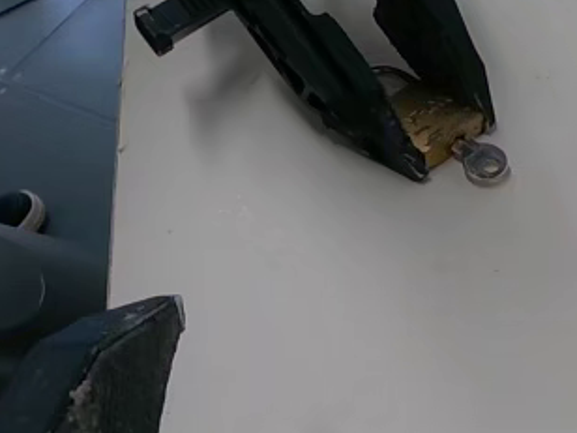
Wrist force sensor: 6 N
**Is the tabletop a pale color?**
Yes, the tabletop is pale.

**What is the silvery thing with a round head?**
It is a key.

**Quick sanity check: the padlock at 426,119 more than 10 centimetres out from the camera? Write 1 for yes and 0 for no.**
1

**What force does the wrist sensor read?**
The wrist force sensor reads 6 N.

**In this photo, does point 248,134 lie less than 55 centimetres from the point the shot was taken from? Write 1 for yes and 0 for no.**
1

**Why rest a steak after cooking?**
Resting helps the steak keep its juices when it is cut.

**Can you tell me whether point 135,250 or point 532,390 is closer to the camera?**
Point 532,390.

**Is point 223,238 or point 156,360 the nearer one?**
Point 156,360.

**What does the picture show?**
Black gripper jaws are around a worn brass-colored padlock with a key in it, above a pale surface.

